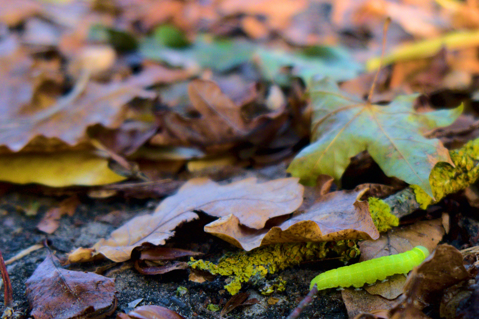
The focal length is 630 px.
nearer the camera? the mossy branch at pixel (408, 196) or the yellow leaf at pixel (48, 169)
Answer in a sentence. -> In the depth comparison of the mossy branch at pixel (408, 196) and the yellow leaf at pixel (48, 169), the closer one is the mossy branch.
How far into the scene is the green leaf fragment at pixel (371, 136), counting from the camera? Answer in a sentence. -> The depth of the green leaf fragment at pixel (371, 136) is 22.7 cm.
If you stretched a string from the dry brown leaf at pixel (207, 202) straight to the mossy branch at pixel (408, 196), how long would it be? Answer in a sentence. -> A straight line from the dry brown leaf at pixel (207, 202) to the mossy branch at pixel (408, 196) would be 6.9 cm long.
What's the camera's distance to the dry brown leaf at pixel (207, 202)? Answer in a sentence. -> The z-distance from the camera to the dry brown leaf at pixel (207, 202) is 22.2 cm.
